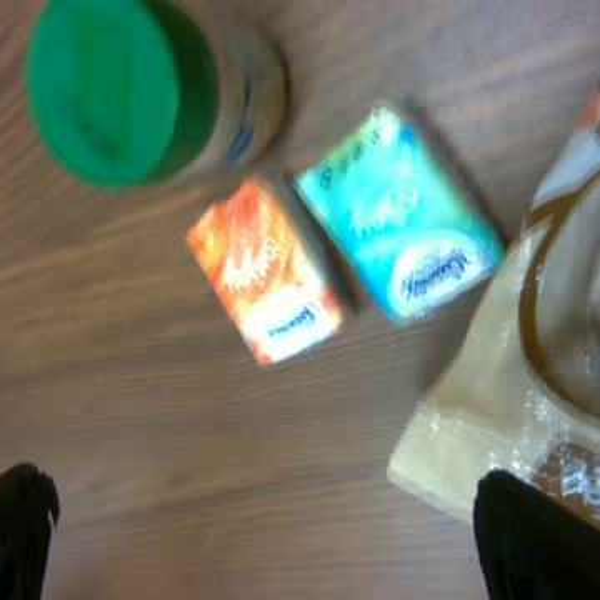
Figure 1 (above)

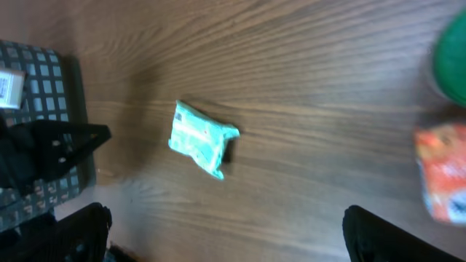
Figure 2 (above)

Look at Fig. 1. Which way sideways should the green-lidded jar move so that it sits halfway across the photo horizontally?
right
